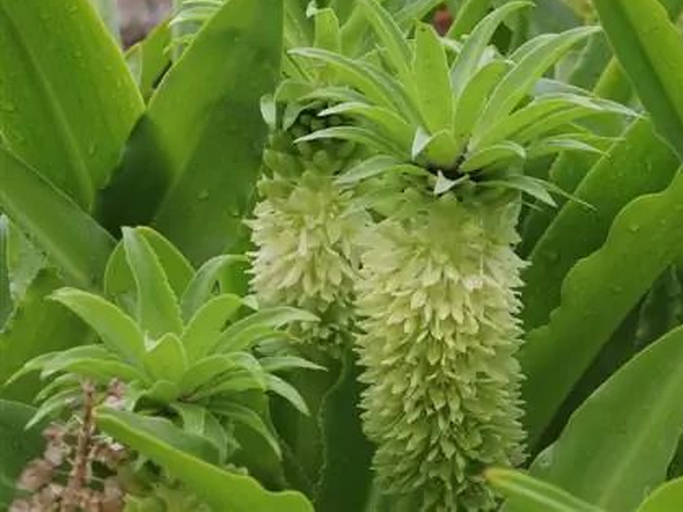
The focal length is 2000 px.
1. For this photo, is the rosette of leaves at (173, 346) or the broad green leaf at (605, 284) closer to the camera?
Weighing the rosette of leaves at (173, 346) against the broad green leaf at (605, 284) for camera distance, the nearer is the rosette of leaves.
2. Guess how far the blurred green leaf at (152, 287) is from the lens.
In camera coordinates, the blurred green leaf at (152, 287) has a depth of 98.9 cm.
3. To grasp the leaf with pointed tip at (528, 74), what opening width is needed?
A grasp on the leaf with pointed tip at (528, 74) requires a jaw opening of about 1.3 cm.
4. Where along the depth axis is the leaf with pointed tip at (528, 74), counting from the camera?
The depth of the leaf with pointed tip at (528, 74) is 101.9 cm.
